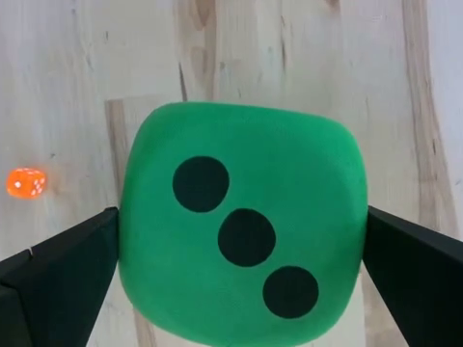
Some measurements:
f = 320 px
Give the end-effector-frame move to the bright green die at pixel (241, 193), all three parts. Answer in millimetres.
3 mm left, 17 mm up and 10 mm back in the gripper frame.
